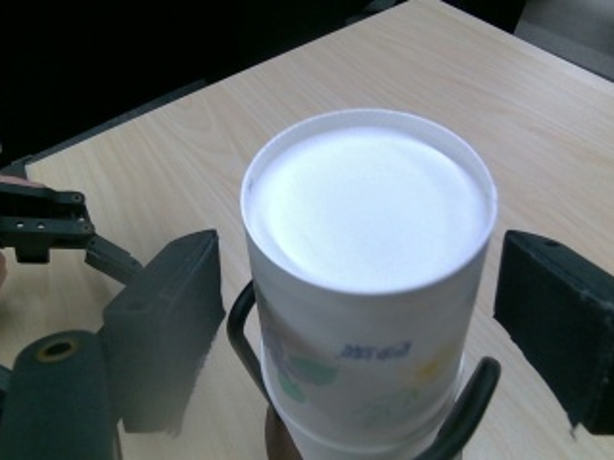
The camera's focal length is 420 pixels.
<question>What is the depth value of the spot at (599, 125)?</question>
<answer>roughly 362 millimeters</answer>
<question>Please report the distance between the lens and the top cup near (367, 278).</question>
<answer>roughly 86 millimeters</answer>
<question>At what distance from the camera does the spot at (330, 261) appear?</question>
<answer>roughly 89 millimeters</answer>
